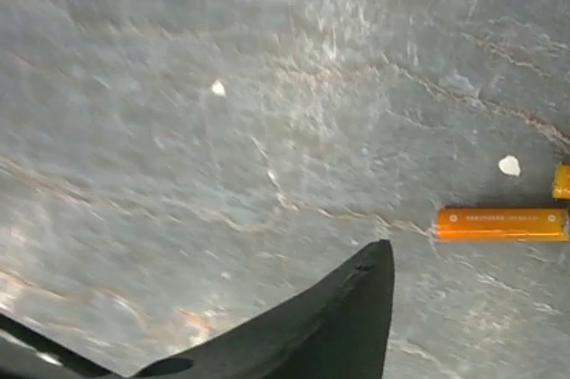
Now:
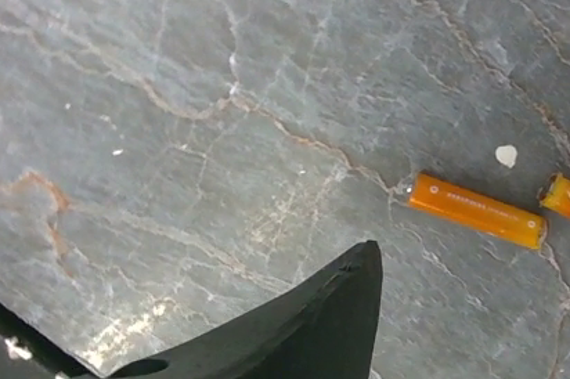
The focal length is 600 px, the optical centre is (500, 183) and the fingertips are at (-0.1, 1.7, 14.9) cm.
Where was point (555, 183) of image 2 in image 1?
[556, 173]
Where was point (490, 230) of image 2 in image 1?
[519, 236]
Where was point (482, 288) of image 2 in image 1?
[545, 293]
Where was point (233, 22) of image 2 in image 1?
[260, 146]
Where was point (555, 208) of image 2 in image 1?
[567, 195]
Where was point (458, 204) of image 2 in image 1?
[480, 222]
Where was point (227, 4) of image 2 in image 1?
[251, 135]
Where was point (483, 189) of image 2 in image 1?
[502, 203]
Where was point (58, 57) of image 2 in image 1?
[165, 219]
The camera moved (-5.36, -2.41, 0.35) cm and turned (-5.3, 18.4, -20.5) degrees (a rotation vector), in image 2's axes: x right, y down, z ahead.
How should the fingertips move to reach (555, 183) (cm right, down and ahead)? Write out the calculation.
Same point in image 1: (556, 173)
Lens distortion: small
Without the rotation = (556, 173) rotated by (5.3, -18.4, 20.5) degrees = (375, 103)
Disparity in x = 375 - 555 = -180 px
Pixels from centre = 375 - 500 = -125 px
Depth = (focal length * move right - pixels from centre * move ahead) / disparity = (600 * (-5.36) - (-125) * 0.35) / (-180) = (-3216 - (-43.75)) / (-180) = -3172.25 / (-180) = 17.6 cm
Right of the camera = (x - centre x) * depth / focal length = (555 - 500) * 17.6 / 600 = 1.6 cm
Down from the camera = (y - centre y) * depth / focal length = (183 - 183) * 17.6 / 600 = 0.0 cm
Offset = (right, down, depth) - fingertips = (1.6, 0.0, 17.6) - (-0.1, 1.7, 14.9) = (1.7, -1.7, 2.7) cm
Between the fingers? no
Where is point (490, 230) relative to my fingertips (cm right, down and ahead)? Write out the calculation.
Same point in image 1: (519, 236)
Lens distortion: small
Without the rotation = (519, 236) rotated by (5.3, -18.4, 20.5) degrees = (315, 150)
Disparity in x = 315 - 490 = -175 px
Pixels from centre = 315 - 500 = -185 px
Depth = (focal length * move right - pixels from centre * move ahead) / disparity = (600 * (-5.36) - (-185) * 0.35) / (-175) = (-3216 - (-64.75)) / (-175) = -3151.25 / (-175) = 18.0 cm
Right of the camera = (x - centre x) * depth / focal length = (490 - 500) * 18.0 / 600 = -0.3 cm
Down from the camera = (y - centre y) * depth / focal length = (230 - 183) * 18.0 / 600 = 1.4 cm
Offset = (right, down, depth) - fingertips = (-0.3, 1.4, 18.0) - (-0.1, 1.7, 14.9) = (-0.2, -0.3, 3.1) cm
Between the fingers? no
